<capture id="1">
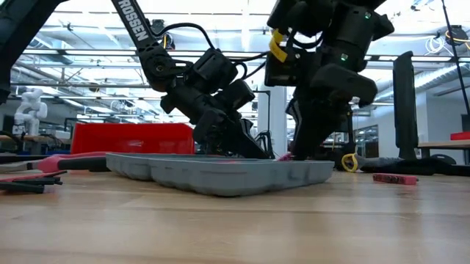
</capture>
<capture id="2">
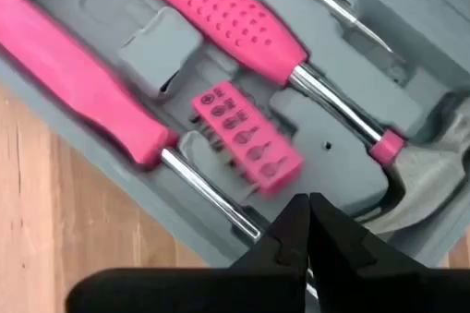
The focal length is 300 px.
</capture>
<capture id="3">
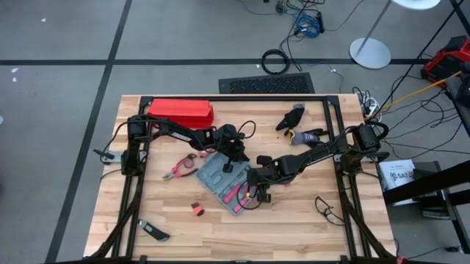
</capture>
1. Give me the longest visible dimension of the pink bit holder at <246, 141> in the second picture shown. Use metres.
0.044
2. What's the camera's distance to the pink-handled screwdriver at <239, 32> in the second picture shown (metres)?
0.112
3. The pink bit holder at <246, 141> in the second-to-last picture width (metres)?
0.019
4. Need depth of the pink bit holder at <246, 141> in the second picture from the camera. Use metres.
0.108
